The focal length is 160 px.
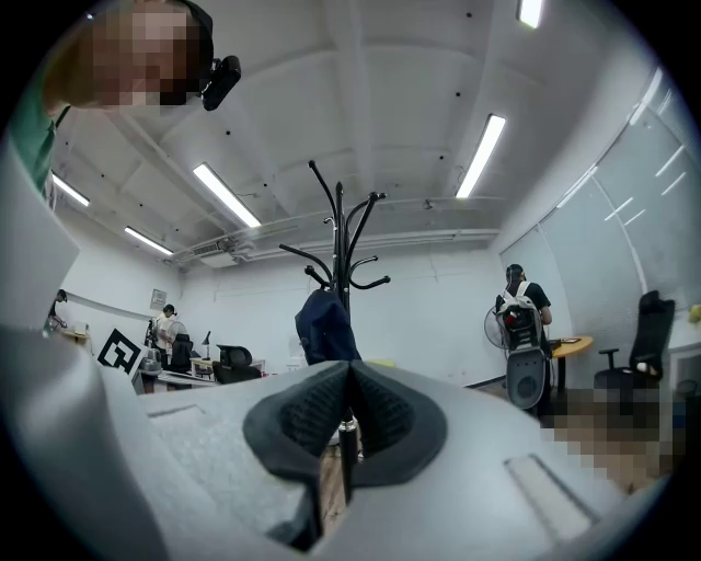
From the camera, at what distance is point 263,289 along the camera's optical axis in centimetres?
339.2

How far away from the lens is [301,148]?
216.6 centimetres

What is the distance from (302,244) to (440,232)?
2.54 meters

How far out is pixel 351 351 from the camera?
13.55 inches

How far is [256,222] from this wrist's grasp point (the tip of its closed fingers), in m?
2.82

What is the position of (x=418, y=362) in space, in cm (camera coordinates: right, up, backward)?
(115.7, -143.1, -255.4)

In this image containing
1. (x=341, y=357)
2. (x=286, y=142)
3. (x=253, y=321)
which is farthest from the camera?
(x=253, y=321)

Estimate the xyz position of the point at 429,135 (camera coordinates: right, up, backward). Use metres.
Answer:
(1.227, 2.253, -1.962)

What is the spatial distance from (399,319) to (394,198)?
2.50 meters

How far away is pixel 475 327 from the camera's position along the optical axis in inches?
100.22

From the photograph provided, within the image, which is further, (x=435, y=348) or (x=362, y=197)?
(x=362, y=197)

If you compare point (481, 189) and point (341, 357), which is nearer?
point (341, 357)

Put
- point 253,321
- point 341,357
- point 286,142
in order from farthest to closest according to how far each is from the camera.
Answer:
point 253,321
point 286,142
point 341,357

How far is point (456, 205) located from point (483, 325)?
2.36 meters

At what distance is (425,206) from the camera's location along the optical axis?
2.26 m

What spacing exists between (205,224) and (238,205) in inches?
78.61

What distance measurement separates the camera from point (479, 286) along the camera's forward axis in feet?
9.04

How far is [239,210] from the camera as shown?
2007mm

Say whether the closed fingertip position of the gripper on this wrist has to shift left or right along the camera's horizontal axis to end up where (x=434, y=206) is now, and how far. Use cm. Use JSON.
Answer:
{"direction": "right", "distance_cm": 127.2}

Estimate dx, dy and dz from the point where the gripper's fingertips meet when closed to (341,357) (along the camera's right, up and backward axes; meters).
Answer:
(-0.015, -0.114, -0.224)

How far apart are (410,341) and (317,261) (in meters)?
2.72

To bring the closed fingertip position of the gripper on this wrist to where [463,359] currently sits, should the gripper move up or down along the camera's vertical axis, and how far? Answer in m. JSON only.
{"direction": "down", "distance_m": 1.378}

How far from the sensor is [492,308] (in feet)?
7.96

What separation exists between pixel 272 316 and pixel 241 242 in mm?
1757

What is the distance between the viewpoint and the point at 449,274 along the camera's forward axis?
2.95 m

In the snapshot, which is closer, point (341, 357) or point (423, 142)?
point (341, 357)

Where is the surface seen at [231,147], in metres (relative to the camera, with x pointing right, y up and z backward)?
(-1.852, 2.034, -1.810)
